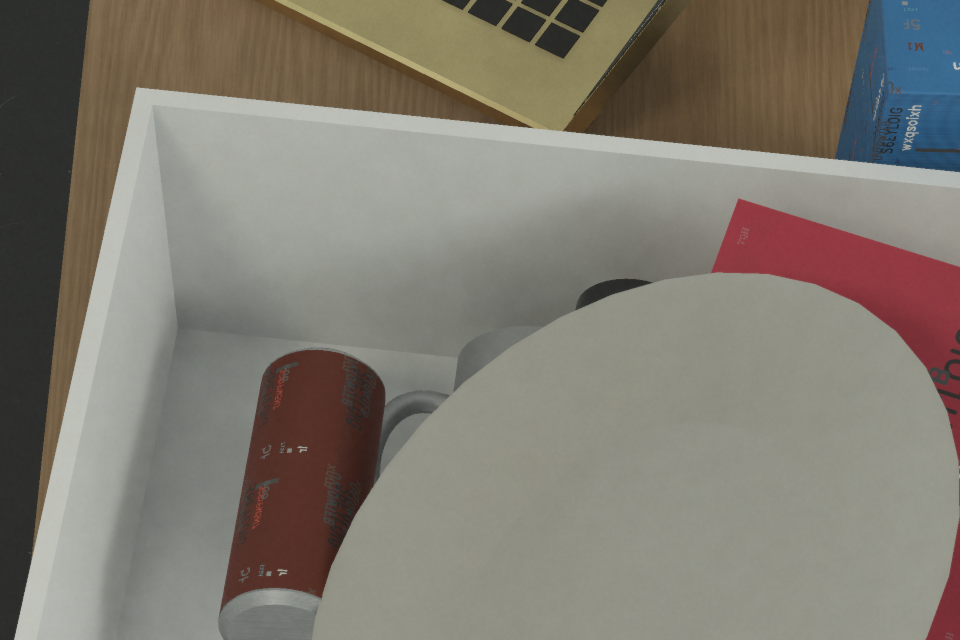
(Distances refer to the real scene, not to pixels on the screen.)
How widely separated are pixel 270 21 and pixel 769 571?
493mm

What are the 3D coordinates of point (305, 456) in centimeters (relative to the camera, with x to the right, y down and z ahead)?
(-7.0, 5.5, 115.6)

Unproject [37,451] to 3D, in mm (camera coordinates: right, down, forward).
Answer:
(-332, 99, 2157)

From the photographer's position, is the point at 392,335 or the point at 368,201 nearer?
the point at 368,201

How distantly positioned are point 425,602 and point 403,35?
381mm

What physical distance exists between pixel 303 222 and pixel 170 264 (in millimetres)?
74

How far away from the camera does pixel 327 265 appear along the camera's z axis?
1.254 metres

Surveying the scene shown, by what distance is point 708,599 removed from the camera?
1.040 m

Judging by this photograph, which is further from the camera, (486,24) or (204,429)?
(486,24)

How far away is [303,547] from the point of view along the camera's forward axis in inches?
44.33

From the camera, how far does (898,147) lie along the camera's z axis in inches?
46.25

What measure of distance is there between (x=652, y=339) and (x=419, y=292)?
0.577 ft

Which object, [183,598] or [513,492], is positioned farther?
[183,598]

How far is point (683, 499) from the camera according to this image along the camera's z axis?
42.31 inches

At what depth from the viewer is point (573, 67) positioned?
138.6 cm

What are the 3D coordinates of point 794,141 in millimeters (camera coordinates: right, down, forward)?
(151, -86, 1380)

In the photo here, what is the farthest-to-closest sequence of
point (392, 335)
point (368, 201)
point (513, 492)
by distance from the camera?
point (392, 335)
point (368, 201)
point (513, 492)

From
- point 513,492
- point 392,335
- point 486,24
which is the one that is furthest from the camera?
point 486,24

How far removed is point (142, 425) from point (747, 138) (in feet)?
1.107

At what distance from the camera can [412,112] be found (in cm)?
138.4

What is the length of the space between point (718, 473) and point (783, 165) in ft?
0.500

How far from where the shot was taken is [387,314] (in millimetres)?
1281

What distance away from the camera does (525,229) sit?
121.4cm
